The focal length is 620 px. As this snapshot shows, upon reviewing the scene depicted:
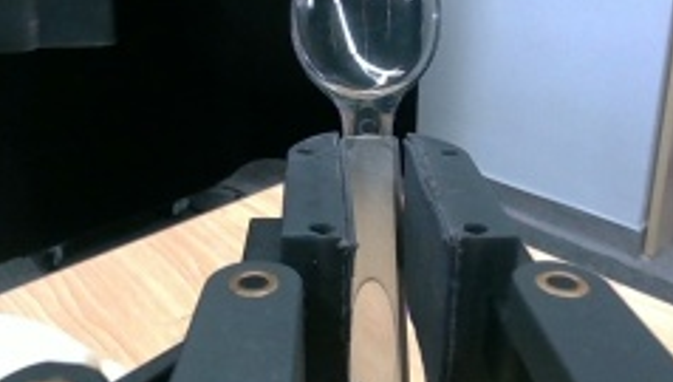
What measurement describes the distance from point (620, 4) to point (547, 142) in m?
0.45

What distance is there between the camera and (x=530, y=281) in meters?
0.07

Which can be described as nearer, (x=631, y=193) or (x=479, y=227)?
(x=479, y=227)

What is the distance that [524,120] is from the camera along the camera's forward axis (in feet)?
6.01

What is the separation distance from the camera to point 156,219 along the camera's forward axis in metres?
1.48

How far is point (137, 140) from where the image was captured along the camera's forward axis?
138.9 cm

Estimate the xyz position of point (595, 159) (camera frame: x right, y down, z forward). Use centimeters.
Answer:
(70.9, -8.8, 169.7)

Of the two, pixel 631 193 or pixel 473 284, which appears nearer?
pixel 473 284

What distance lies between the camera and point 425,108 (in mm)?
2126

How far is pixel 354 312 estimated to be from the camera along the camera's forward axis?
9.2cm

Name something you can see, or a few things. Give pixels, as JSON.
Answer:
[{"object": "clear plastic spork", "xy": [369, 43]}]

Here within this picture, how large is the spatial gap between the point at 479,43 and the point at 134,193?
1108 mm

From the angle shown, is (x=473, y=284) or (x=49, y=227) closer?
(x=473, y=284)

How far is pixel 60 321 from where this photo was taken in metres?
0.52

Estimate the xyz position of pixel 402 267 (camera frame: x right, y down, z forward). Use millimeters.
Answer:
(10, 12, 97)

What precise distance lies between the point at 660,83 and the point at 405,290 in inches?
63.89

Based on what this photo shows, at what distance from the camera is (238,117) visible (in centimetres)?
153.8

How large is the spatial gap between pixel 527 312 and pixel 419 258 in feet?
0.08
